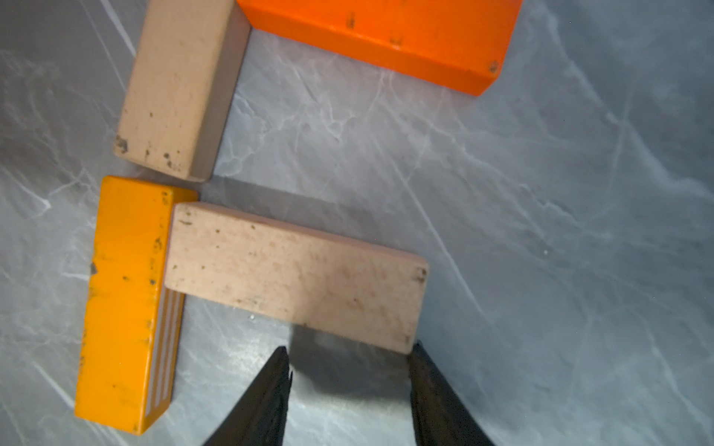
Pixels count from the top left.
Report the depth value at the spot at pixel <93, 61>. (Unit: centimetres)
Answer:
10.3 cm
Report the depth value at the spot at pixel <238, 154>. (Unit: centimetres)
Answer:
9.9 cm
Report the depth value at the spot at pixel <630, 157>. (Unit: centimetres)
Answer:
8.9 cm
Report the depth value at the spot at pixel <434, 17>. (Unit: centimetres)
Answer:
7.8 cm
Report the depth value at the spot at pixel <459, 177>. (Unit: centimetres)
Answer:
9.3 cm
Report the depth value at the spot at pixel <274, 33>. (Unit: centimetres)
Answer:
9.5 cm
